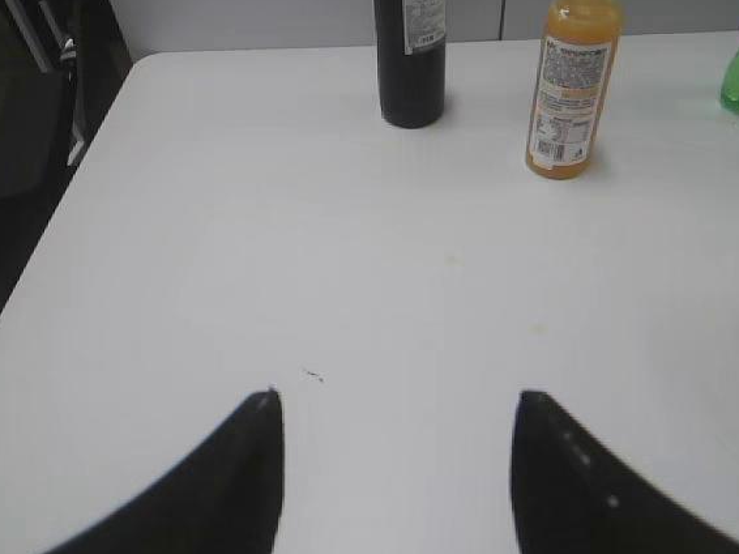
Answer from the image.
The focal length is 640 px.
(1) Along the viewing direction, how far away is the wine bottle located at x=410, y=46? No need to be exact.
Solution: 51 centimetres
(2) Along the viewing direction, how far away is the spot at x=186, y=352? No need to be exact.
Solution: 42 centimetres
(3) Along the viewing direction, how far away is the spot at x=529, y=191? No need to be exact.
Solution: 51 centimetres
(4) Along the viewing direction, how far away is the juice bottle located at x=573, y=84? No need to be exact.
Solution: 44 centimetres
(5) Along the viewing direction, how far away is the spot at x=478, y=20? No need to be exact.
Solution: 65 centimetres
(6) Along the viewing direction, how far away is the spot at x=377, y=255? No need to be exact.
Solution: 47 centimetres
